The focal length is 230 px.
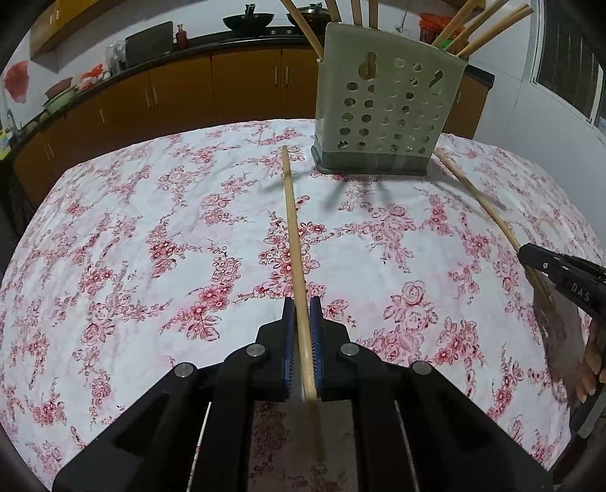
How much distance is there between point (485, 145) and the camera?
1.180 ft

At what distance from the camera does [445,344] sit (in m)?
0.115

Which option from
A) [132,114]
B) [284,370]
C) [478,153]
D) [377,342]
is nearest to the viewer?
[284,370]

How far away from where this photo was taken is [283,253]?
0.156 metres

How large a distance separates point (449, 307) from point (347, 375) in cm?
10.5

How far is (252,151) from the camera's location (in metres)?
0.243

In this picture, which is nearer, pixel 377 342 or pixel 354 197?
pixel 377 342

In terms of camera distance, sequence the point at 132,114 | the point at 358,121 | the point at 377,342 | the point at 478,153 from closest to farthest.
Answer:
1. the point at 377,342
2. the point at 358,121
3. the point at 478,153
4. the point at 132,114

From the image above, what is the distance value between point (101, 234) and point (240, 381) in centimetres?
20.3

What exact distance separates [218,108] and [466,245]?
1381 millimetres

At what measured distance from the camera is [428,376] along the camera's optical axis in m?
0.061

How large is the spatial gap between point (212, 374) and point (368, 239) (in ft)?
0.447

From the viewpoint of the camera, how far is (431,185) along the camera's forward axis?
0.221m

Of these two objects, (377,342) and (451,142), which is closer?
(377,342)

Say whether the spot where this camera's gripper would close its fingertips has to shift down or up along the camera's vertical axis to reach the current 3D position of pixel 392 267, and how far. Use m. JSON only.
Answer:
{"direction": "up", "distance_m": 0.020}

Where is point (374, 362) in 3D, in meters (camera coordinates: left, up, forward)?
(-0.025, -0.040, 0.070)

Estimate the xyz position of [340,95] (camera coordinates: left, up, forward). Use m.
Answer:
(-0.030, 0.121, 0.158)

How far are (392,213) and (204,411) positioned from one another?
0.617 ft

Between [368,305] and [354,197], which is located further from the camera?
[354,197]

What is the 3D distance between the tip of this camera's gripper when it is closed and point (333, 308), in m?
0.019

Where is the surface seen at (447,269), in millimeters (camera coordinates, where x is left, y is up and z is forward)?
(-110, -18, 151)

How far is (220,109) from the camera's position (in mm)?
1124

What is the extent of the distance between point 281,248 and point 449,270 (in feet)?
0.415

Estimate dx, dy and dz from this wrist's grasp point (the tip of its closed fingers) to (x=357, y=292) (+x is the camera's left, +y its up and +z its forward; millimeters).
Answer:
(-34, 6, 9)

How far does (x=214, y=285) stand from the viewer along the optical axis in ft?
0.454

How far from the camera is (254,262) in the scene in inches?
5.93

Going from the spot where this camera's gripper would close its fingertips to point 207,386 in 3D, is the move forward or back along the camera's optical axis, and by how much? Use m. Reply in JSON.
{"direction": "back", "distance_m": 0.067}
